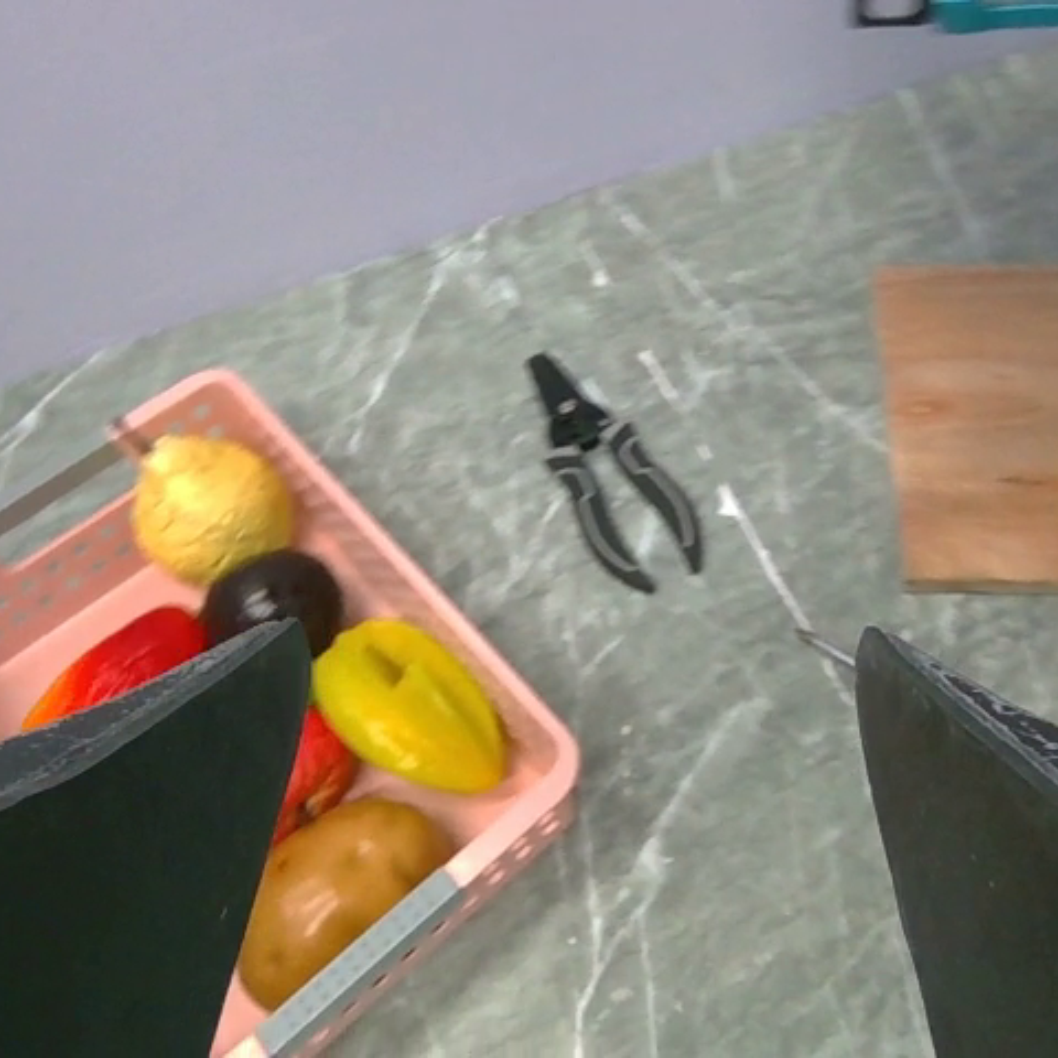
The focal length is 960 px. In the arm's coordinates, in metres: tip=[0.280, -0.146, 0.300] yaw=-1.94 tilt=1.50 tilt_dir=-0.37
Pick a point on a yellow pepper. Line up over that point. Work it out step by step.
Yellow pepper: pixel (404, 704)
Going straight down, the gripper lands at: (653, 989)
Offset right in the image ≈ -0.103 m
Offset up in the image ≈ 0.102 m
Image right, in the arm's axes = (cos(yaw), sin(yaw)) = (cos(-1.94), sin(-1.94)) = (-0.361, -0.933)
Image up, in the arm's axes = (-sin(yaw), cos(yaw)) = (0.933, -0.361)
Move = offset right × image right + offset up × image up = -0.103 × (-0.361, -0.933) + 0.102 × (0.933, -0.361) = (0.132, 0.059) m
Goal = tip + move = (0.280, -0.146) + (0.132, 0.059) = (0.412, -0.087) m
Distance to move = √(0.132² + 0.059²) = 0.145 m
Lined up before the move (within 0.02 m)? 0.145 ≥ 0.02, so no
